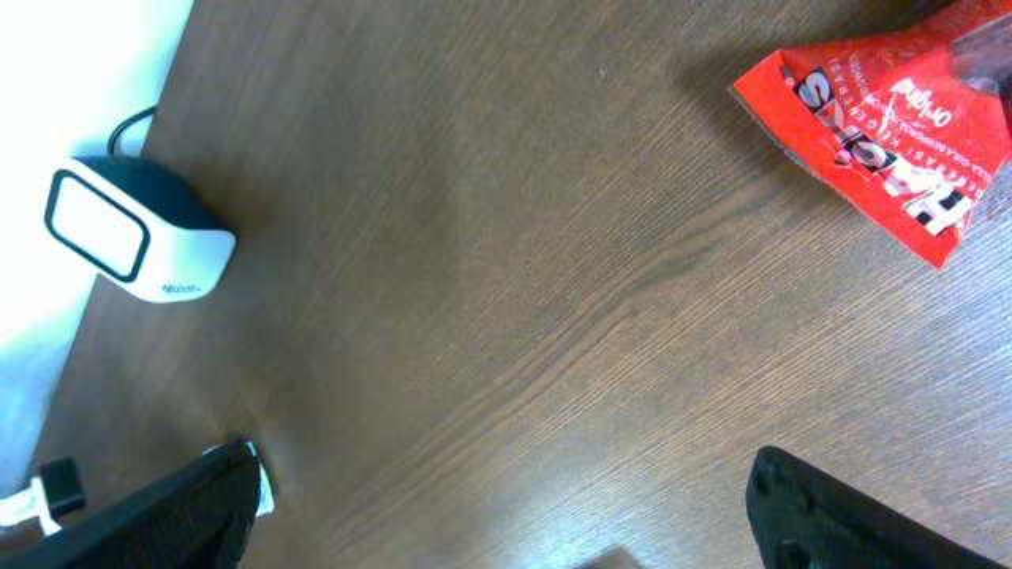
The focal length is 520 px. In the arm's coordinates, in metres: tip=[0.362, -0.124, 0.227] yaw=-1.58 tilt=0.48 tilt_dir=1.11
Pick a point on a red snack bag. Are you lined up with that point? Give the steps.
Red snack bag: pixel (879, 108)
Spot straight below the gripper: (673, 261)
Offset right in the picture: about 0.083 m
Offset up in the picture: about 0.078 m
Picture right, in the arm's axes = (cos(yaw), sin(yaw)) = (cos(-1.58), sin(-1.58)) = (-0.009, -1.000)
Picture up, in the arm's axes = (-sin(yaw), cos(yaw)) = (1.000, -0.009)
Move = offset right * picture right + offset up * picture up = 0.083 * (-0.009, -1.000) + 0.078 * (1.000, -0.009) = (0.077, -0.084) m
Target = tip + move = (0.362, -0.124) + (0.077, -0.084) = (0.439, -0.208) m
Length of the move = sqrt(0.077^2 + (-0.084)^2) = 0.114 m
Lined up (within 0.02 m)? 0.114 >= 0.02, so no
